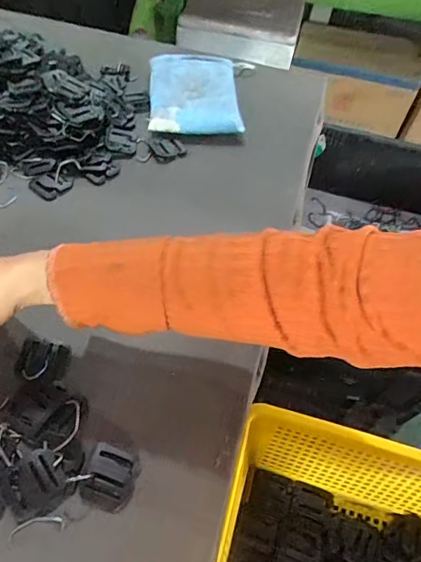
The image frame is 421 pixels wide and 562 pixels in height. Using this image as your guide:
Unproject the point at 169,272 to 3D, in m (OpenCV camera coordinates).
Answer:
(-0.028, -0.006, 0.308)

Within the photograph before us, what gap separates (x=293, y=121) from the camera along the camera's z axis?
74.2cm

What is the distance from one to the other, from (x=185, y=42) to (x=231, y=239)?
1.596 meters

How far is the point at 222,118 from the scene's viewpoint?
59.9cm

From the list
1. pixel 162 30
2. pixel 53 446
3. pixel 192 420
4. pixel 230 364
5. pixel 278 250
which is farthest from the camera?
pixel 162 30

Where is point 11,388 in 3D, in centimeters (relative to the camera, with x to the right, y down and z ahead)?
(-16.3, 8.8, 36.0)

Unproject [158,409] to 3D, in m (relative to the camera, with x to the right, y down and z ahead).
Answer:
(-0.043, 0.105, 0.366)

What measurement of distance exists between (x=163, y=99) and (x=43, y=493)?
50.2cm

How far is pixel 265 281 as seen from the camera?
299 mm

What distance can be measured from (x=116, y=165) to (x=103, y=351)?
0.824 ft

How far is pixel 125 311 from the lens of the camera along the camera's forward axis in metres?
0.324

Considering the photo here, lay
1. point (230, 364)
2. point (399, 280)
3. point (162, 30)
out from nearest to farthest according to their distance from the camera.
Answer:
point (399, 280), point (230, 364), point (162, 30)

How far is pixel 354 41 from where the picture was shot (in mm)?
1809

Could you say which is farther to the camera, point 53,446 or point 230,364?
point 230,364

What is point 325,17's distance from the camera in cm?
214.5

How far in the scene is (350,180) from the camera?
799mm

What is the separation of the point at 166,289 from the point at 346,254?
11.6 centimetres

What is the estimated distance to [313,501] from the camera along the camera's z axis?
45.3 cm

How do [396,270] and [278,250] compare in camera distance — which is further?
[278,250]

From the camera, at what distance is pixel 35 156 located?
0.531 metres

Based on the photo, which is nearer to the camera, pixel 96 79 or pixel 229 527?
pixel 229 527

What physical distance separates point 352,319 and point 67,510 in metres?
0.235

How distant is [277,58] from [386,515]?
1622 mm
